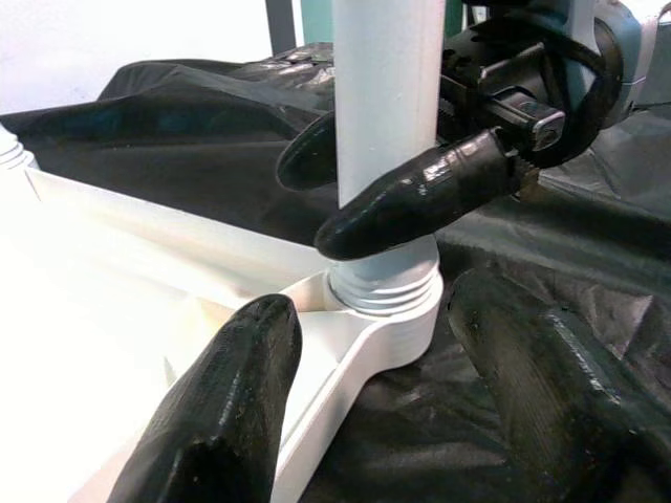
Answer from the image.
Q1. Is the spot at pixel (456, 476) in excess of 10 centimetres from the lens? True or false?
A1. true

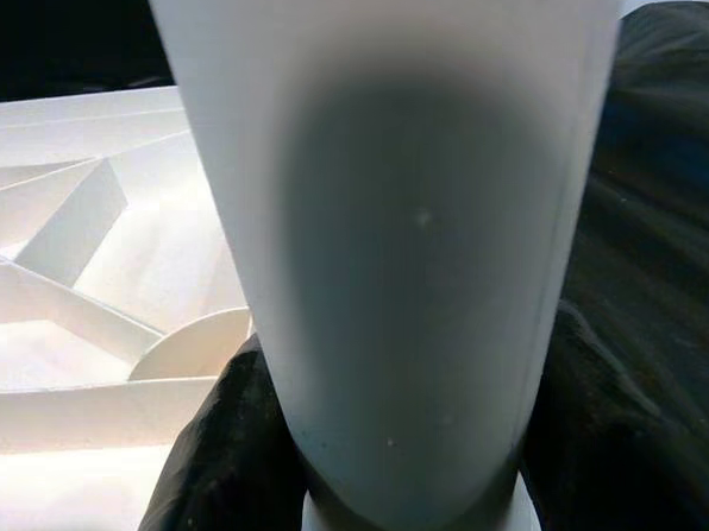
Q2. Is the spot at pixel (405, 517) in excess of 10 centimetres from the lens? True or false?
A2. false

